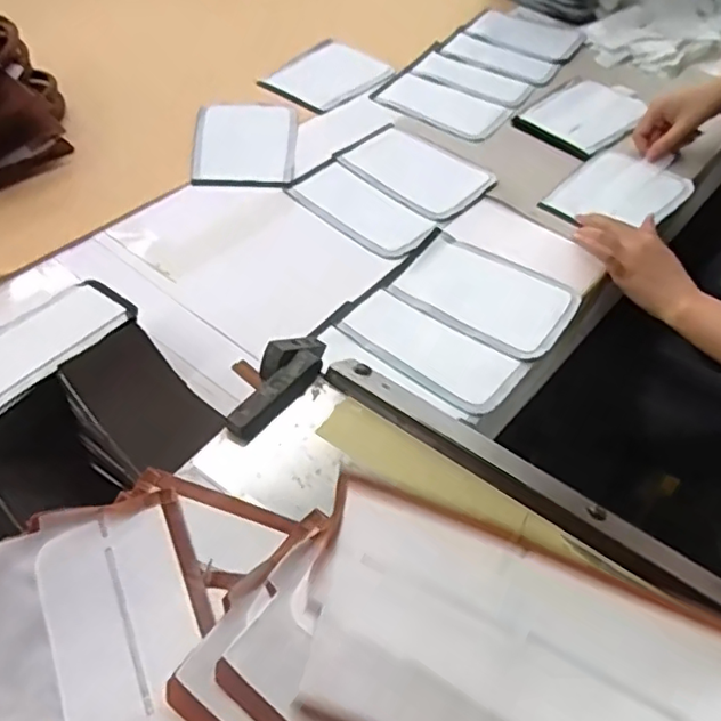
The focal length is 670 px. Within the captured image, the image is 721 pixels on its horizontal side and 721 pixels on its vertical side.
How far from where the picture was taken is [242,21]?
1.20 m

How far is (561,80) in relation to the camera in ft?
3.33

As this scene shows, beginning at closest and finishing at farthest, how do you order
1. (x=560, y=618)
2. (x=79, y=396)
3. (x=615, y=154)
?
(x=560, y=618) < (x=79, y=396) < (x=615, y=154)

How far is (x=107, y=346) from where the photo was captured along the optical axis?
0.55 m

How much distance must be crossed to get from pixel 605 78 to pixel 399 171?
459mm

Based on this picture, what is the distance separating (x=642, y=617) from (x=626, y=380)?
749 mm

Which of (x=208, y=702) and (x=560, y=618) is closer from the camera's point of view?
(x=560, y=618)

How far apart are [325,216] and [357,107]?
24.7 centimetres

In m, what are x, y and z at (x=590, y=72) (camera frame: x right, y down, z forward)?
(0.367, -0.460, 1.063)

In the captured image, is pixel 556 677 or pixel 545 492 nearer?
pixel 556 677

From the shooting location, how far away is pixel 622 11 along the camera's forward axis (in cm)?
115.7

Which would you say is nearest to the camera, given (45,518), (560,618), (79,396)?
(560,618)

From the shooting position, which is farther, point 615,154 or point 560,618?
point 615,154

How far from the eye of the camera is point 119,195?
87.9 cm

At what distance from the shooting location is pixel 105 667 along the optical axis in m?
0.34

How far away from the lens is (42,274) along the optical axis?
71.4 cm

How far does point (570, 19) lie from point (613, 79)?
0.16 metres

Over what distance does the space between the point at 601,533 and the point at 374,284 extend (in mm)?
385

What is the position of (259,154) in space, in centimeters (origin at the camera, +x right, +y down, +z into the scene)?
(-13.0, -26.6, 86.0)

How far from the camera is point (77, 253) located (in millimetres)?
732

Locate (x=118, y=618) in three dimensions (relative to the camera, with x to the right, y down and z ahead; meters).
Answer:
(-0.127, 0.136, 0.350)

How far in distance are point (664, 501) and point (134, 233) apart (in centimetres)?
83.2

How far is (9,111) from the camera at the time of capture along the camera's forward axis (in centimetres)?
76.2
